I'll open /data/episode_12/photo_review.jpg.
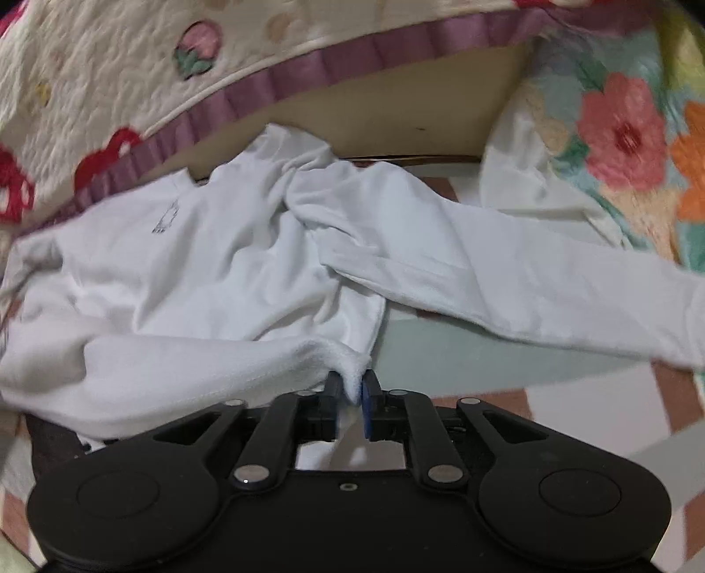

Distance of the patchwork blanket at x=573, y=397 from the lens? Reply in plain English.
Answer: Around 7.2 in.
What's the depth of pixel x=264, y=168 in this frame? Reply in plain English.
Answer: Estimated at 13.0 in.
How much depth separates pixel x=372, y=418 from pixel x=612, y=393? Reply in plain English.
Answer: My estimate is 3.3 in.
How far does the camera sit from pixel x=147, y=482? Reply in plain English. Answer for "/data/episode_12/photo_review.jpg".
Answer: Close to 1.9 in.
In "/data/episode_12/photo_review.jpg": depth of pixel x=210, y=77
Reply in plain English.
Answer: Its depth is about 11.5 in.
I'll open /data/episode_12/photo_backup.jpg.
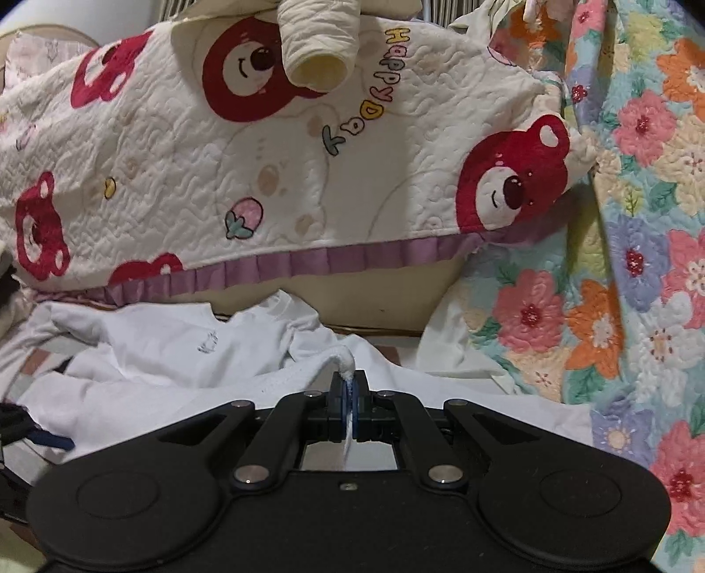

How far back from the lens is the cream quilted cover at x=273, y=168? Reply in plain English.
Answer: Roughly 18.8 in from the viewpoint.
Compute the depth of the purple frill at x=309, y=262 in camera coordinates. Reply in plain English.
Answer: It's roughly 20.9 in from the lens.
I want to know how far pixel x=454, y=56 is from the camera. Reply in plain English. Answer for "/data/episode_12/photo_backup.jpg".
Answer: It's roughly 16.1 in from the lens.
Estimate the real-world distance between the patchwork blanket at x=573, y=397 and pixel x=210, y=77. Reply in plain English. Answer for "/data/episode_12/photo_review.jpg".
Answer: I'd say 18.6 in.
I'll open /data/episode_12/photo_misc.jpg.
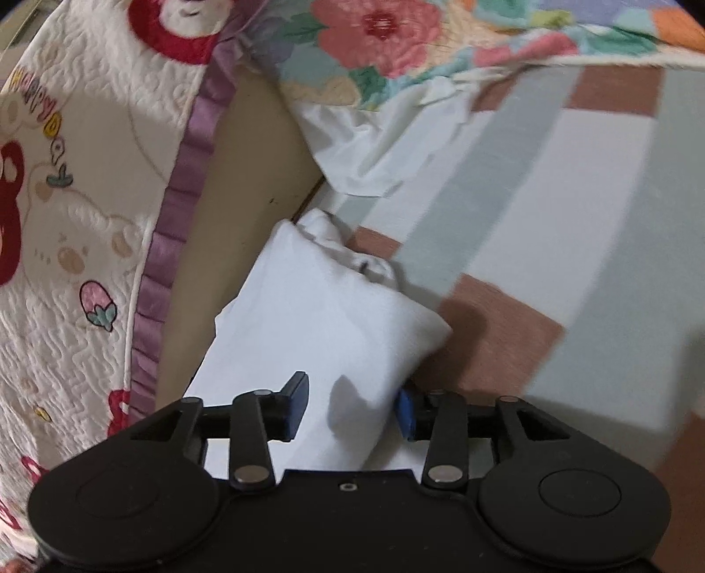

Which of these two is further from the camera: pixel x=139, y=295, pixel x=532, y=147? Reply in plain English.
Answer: Pixel x=139, y=295 is further.
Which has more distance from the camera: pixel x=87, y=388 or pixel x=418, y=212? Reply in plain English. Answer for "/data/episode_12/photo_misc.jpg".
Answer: The more distant is pixel x=87, y=388.
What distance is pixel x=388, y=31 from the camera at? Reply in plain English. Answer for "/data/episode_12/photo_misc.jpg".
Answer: That's 11.7 in.
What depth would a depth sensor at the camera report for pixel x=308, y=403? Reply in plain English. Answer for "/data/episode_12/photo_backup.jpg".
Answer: 3.8 in, roughly.
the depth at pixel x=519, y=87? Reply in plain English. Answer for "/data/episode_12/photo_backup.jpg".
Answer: Looks like 15.9 in.
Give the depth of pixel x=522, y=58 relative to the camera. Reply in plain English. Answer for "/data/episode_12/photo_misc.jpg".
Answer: Depth: 7.1 in.
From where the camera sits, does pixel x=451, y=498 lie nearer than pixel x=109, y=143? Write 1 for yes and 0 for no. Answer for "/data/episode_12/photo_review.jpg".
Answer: 1
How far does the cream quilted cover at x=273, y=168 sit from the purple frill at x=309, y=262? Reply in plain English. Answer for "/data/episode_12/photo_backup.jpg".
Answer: 6.5 in
